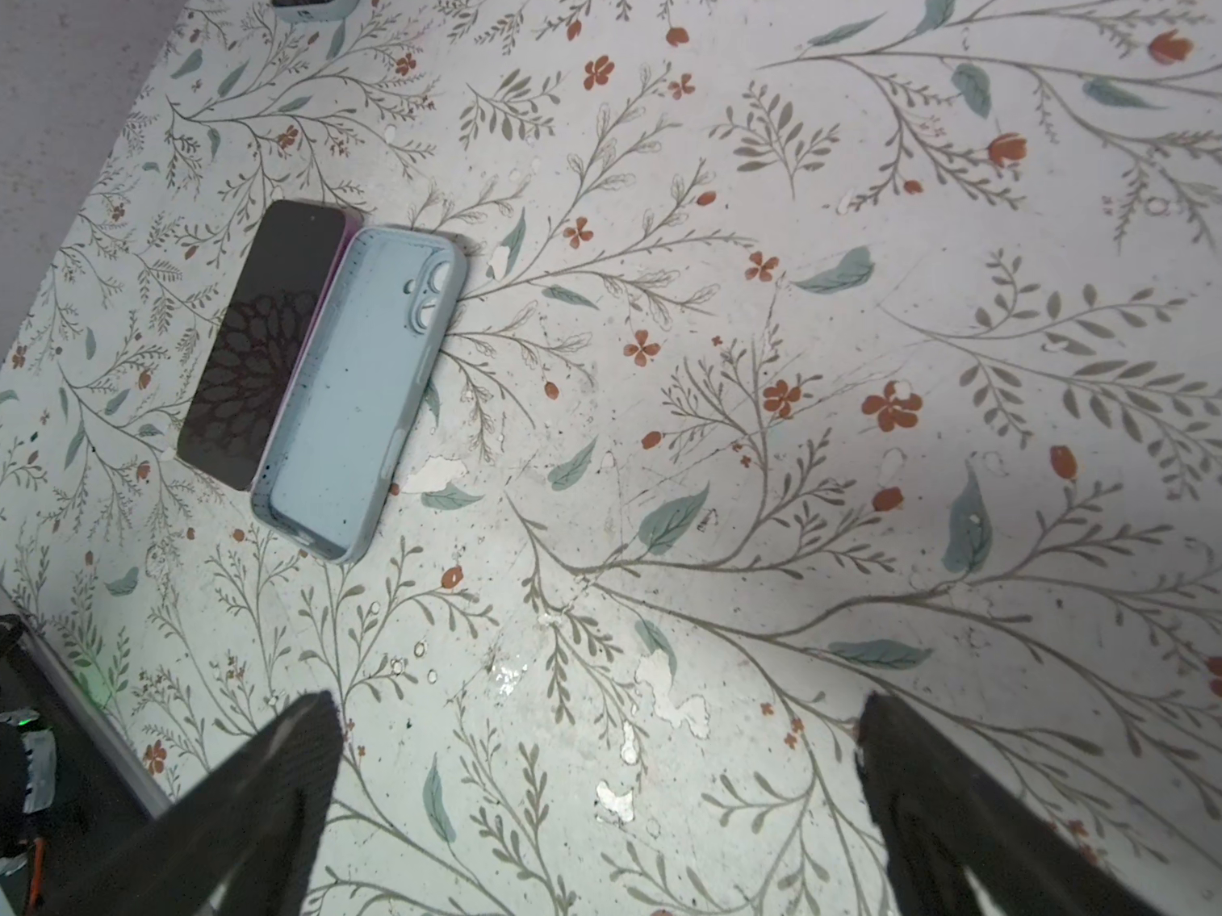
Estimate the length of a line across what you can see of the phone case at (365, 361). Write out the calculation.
Physical size ≈ 15.5 cm
Edge pixels: (300, 544), (413, 231)
Size in the image = √((413 − 300)² + (544 − 231)²) = 333 px
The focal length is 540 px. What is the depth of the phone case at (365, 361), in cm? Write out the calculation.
Depth = focal length × physical size ÷ size in the image = 540 × 15.5 ÷ 333 = 25.1 cm
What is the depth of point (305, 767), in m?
0.085
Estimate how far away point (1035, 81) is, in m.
0.190
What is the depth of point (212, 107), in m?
0.377
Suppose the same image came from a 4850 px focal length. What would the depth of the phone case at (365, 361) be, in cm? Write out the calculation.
Depth = focal length × physical size ÷ size in the image = 4850 × 15.5 ÷ 333 = 225.8 cm
